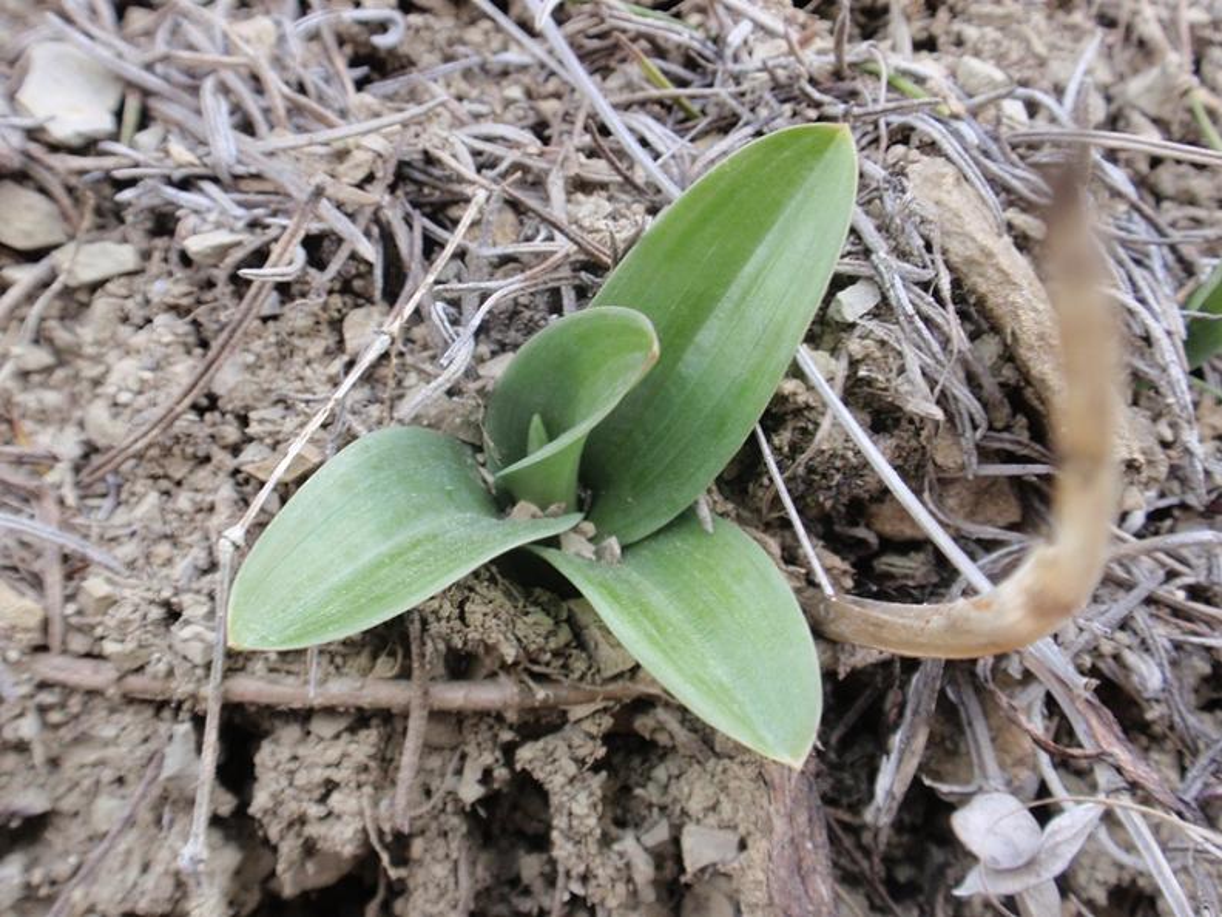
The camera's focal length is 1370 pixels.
Operator: Which of the two, the broad green leaf located at x=718, y=320 or the white stone located at x=70, y=94, is further from the camera? Answer in a sentence.
Robot: I'd go with the white stone.
Operator: So how far away from us is the spot at pixel x=155, y=0 in this picture? Tell me briefly.
Robot: Somewhere near 24.3 centimeters.
Operator: Which one's further back, the dry brown stalk located at x=334, y=690 or the curved dry stem? Answer in a sentence.
Robot: The dry brown stalk is more distant.
Operator: quick q: the small green sprout located at x=608, y=459 farther from cam than the spot at pixel x=320, y=565? True or false?
Robot: True.
Operator: Has the spot at pixel x=121, y=108 got more than 39 centimeters of space between it and the camera? True or false?
Robot: False.
Operator: The spot at pixel x=749, y=261: less than 11 centimeters from camera? True or false?
Robot: False.
Operator: Taking depth into account, what's the distance between the curved dry stem located at x=1073, y=493 and the dry brown stalk located at x=334, y=690? Answer in a sentence.
Robot: My estimate is 10.7 centimeters.
